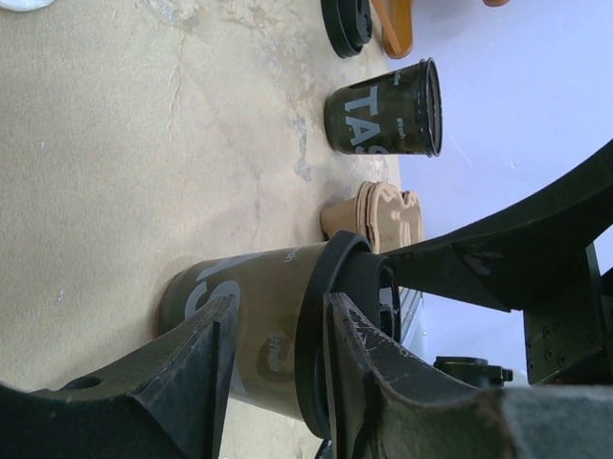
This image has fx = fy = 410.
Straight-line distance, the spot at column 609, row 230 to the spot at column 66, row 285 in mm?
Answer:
713
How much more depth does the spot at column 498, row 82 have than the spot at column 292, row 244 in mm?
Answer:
287
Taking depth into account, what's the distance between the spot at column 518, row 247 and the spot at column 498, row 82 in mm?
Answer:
546
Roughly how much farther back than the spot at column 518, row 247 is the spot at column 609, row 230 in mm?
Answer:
446
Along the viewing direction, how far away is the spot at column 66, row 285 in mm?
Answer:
161
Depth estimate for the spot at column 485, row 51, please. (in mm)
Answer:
618
